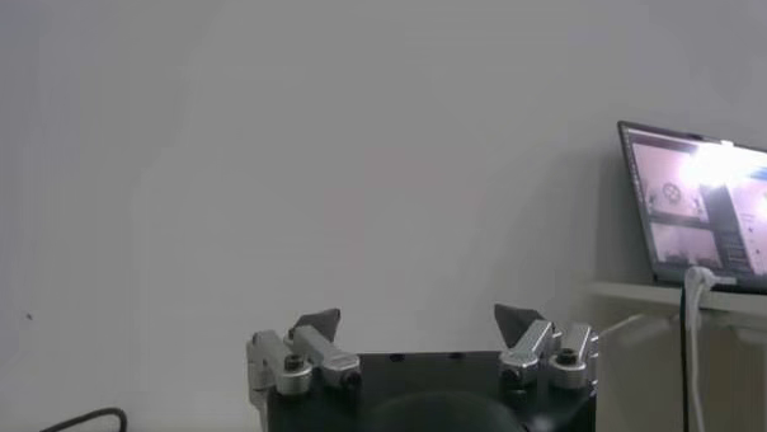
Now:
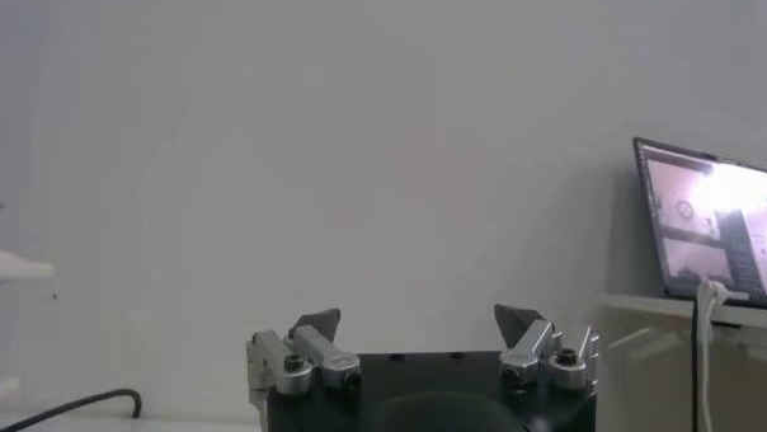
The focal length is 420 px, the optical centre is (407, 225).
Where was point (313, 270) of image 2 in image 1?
[296, 274]
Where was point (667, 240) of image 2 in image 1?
[654, 225]
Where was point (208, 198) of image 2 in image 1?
[184, 207]
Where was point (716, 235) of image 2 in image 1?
[704, 217]
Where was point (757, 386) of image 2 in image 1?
[747, 368]
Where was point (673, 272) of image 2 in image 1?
[661, 257]
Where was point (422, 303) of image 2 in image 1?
[410, 301]
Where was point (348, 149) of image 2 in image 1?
[326, 148]
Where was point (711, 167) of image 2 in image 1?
[697, 147]
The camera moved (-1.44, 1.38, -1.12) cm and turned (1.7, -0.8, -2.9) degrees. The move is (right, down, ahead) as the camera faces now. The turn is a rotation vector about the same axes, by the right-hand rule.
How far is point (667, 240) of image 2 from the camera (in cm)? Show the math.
Same point in image 1: (654, 225)
Lens distortion: small
Without the rotation = (654, 225) rotated by (-1.7, 0.8, 2.9) degrees = (662, 250)
Disparity in y = 250 - 240 = 10 px
Pixels from centre = 250 - 225 = 25 px
Depth = (focal length * move down - pixels from centre * move ahead) / disparity = (420 * 1.38 - 25 * (-1.12)) / 10 = (579.6 - (-28)) / 10 = 607.6 / 10 = 60.8 cm
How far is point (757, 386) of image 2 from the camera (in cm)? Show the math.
Same point in image 1: (747, 368)
Lens distortion: small
Without the rotation = (747, 368) rotated by (-1.7, 0.8, 2.9) degrees = (753, 401)
Disparity in y = 401 - 386 = 15 px
Pixels from centre = 401 - 225 = 176 px
Depth = (focal length * move down - pixels from centre * move ahead) / disparity = (420 * 1.38 - 176 * (-1.12)) / 15 = (579.6 - (-197.12)) / 15 = 776.72 / 15 = 51.8 cm
